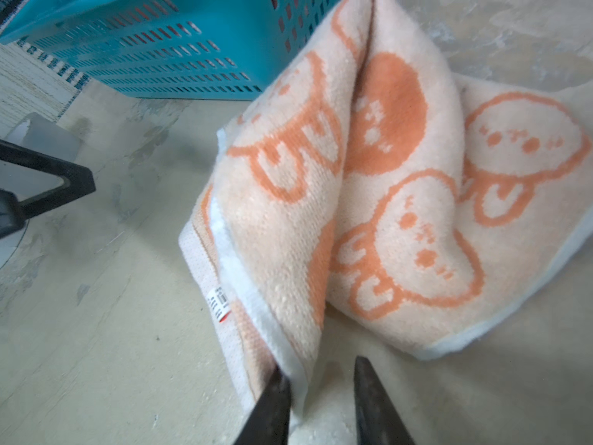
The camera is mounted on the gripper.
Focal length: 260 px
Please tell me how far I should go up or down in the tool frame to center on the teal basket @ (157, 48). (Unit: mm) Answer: up: 111 mm
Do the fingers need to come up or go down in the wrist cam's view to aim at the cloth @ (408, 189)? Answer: up
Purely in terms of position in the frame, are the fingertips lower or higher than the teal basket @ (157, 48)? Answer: lower
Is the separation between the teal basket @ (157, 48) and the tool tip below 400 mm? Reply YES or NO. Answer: YES
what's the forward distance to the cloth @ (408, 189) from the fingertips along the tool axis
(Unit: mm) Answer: 38 mm
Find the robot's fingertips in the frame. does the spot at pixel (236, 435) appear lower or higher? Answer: lower
